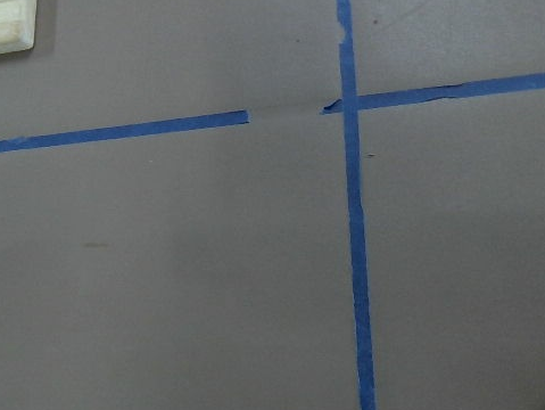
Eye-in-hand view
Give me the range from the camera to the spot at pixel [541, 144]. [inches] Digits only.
13.1

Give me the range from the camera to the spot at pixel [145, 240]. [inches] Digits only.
14.9

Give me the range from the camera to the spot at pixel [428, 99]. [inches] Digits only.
13.9

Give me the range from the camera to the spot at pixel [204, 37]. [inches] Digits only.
15.7

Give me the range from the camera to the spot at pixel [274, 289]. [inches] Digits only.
13.8

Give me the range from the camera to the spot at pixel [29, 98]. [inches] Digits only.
16.7

